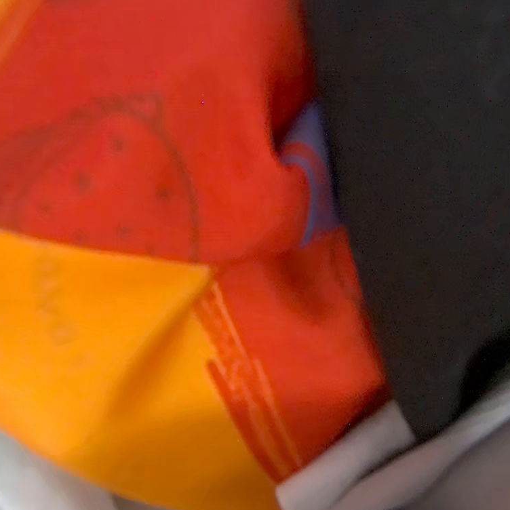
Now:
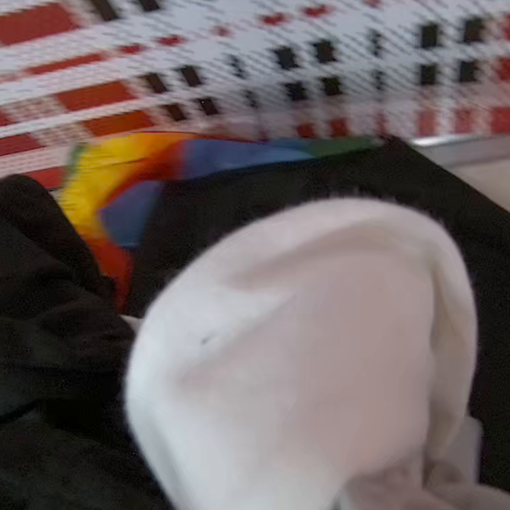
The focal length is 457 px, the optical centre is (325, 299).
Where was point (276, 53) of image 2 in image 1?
out of view
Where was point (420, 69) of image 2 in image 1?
out of view
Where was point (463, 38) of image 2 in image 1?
out of view
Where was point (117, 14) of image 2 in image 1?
out of view
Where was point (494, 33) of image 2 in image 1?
out of view
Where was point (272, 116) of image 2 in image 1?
out of view
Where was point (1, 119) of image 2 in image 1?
out of view
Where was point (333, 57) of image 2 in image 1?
out of view
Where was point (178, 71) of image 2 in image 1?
out of view
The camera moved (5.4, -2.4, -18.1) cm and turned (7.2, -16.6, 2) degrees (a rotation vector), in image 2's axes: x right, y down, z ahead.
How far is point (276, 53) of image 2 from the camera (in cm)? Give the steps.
Same point in image 1: out of view, so can't triangulate
Depth by eye ≈ 35.1 cm
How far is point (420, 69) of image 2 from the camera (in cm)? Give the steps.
Same point in image 1: out of view, so can't triangulate
Depth by eye ≈ 36.5 cm
